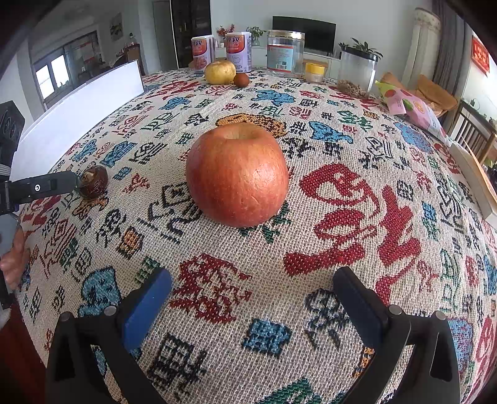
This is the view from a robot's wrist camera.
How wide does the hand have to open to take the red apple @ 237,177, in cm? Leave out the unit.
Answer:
5.8
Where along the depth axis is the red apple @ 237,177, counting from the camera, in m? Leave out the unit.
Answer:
0.094
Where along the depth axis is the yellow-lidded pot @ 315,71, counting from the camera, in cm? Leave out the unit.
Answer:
33.0
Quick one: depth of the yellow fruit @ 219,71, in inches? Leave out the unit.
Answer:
11.8
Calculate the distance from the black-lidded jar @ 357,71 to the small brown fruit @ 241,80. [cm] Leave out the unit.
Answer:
25.3
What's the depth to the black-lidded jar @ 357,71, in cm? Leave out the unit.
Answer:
28.0
